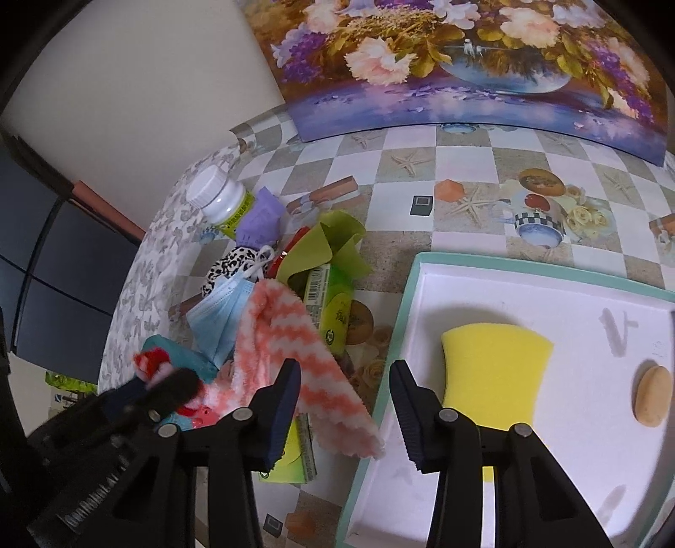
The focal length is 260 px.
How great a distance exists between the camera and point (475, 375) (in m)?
0.133

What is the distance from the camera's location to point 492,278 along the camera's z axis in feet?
0.574

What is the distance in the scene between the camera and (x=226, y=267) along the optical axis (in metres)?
0.255

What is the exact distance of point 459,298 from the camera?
18.3 centimetres

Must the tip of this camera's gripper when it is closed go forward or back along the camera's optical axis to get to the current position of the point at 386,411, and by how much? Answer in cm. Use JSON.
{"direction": "forward", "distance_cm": 4.0}

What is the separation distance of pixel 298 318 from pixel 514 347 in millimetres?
139

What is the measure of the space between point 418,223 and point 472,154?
11.5 cm

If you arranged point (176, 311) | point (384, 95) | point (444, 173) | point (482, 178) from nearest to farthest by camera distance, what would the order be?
point (482, 178) → point (444, 173) → point (384, 95) → point (176, 311)

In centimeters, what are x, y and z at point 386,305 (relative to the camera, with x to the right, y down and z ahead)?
(3.6, 0.7, 20.9)

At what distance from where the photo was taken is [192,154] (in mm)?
556

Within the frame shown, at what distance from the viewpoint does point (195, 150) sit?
542mm

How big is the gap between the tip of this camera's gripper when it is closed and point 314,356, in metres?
0.026

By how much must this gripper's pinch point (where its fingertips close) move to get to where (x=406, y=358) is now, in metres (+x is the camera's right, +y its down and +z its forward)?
(0.046, 0.009, 0.054)

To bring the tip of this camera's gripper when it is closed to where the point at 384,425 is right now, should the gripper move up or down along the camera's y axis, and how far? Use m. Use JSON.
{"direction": "down", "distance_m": 0.056}

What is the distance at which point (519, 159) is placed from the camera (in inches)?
7.91

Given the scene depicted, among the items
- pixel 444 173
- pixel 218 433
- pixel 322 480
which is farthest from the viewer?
pixel 444 173

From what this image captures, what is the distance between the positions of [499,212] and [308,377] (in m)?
0.209

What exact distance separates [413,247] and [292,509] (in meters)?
0.258

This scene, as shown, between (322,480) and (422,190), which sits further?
(422,190)

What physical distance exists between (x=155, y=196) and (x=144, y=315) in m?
0.753

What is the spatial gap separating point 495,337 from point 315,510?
0.640 ft

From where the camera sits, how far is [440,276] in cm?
19.4

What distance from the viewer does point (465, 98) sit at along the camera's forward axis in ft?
0.713

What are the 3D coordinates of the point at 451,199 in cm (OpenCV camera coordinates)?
(10.4, -9.2, 21.9)

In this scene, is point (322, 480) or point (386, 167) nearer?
point (322, 480)

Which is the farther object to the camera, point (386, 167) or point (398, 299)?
point (386, 167)

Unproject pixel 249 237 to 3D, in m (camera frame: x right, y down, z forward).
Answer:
(-0.099, -0.064, 0.261)
